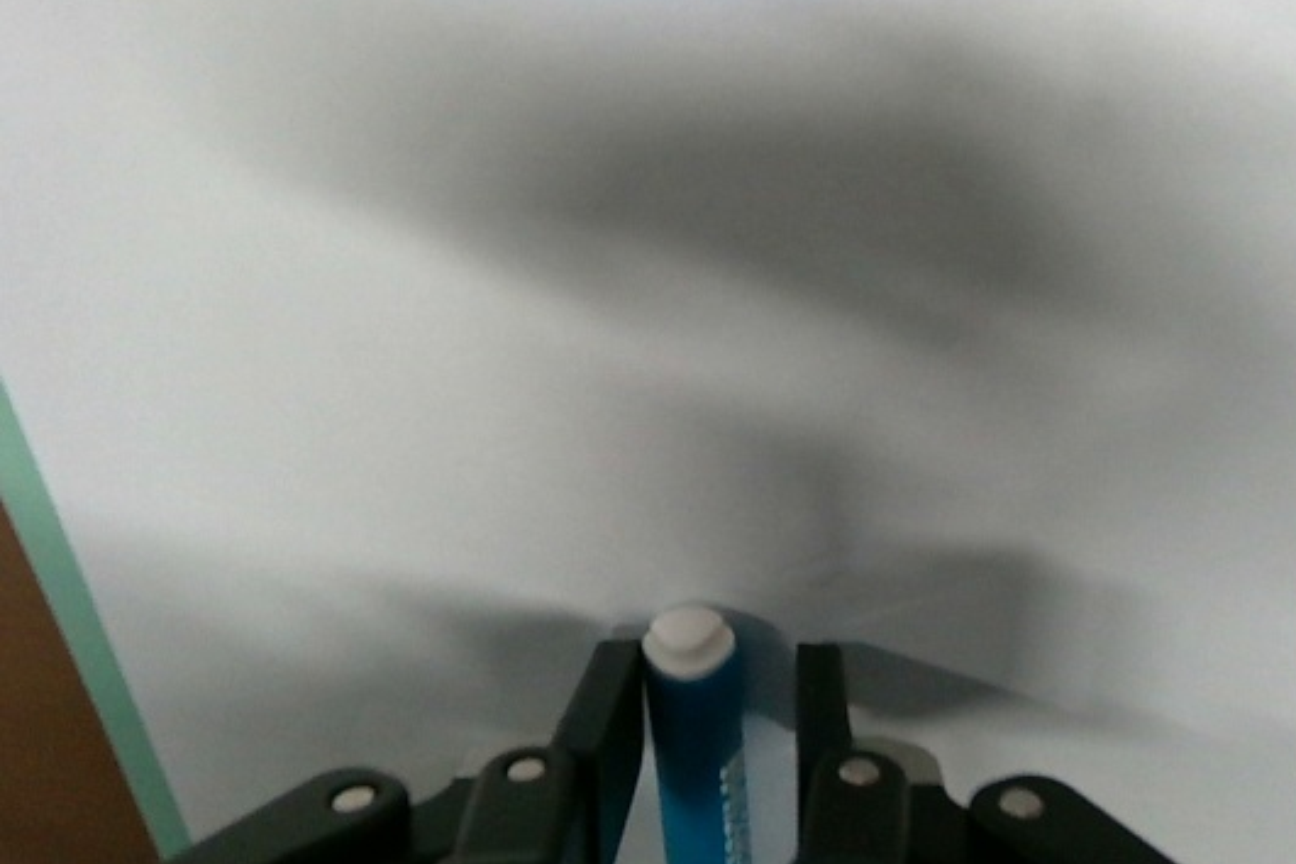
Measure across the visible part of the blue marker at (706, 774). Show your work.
Actual span ≈ 1.4 cm
Edges: (659, 779), (742, 772)
Span in the image = √((742 − 659)² + (779 − 772)²) = 83 px
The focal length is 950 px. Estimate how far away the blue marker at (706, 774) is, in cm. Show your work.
Distance = focal length × actual span ÷ span in the image = 950 × 1.4 ÷ 83 = 16.0 cm
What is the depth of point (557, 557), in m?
0.160
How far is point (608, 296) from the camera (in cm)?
14.5
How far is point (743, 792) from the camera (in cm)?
15.9
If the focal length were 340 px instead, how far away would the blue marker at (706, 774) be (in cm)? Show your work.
Distance = focal length × actual span ÷ span in the image = 340 × 1.4 ÷ 83 = 5.7 cm
